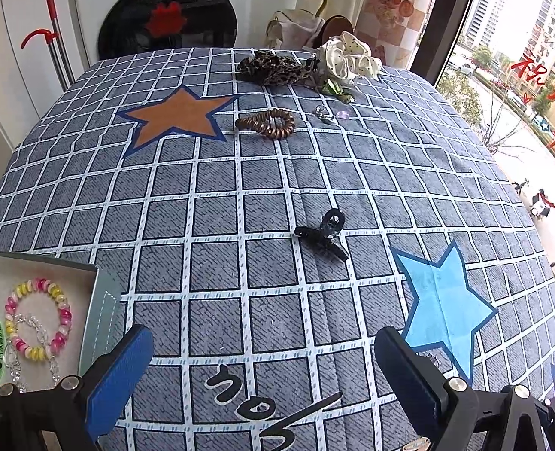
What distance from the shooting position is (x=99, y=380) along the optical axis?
0.058 meters

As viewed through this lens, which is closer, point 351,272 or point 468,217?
point 351,272

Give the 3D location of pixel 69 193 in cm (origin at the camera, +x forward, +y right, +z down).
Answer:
(19.7, -20.0, -3.6)

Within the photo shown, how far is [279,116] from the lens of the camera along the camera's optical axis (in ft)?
0.877

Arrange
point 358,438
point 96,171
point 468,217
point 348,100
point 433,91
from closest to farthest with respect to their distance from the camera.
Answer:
1. point 358,438
2. point 96,171
3. point 468,217
4. point 348,100
5. point 433,91

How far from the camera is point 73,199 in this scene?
194 millimetres

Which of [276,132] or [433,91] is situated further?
[433,91]

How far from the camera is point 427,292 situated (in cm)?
18.5

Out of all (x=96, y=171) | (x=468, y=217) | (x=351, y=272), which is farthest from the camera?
(x=468, y=217)

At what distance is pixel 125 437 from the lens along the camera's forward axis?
0.334ft

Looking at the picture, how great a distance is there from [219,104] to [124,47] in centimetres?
71.9

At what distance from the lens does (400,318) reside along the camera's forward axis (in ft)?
0.560

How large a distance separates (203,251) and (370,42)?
2.321ft

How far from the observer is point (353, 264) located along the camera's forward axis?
192 mm

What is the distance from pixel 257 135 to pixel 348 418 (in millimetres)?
261

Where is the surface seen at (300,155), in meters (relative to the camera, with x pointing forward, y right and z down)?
(0.250, 0.022, -0.068)

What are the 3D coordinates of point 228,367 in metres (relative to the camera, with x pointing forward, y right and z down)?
(0.140, -0.029, 0.084)

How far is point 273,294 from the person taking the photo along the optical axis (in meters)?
0.171

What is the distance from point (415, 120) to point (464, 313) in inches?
11.50

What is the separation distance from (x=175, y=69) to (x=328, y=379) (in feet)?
1.498

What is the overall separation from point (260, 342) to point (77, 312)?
0.129 m

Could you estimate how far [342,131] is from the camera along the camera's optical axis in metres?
0.283

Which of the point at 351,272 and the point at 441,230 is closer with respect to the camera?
the point at 351,272
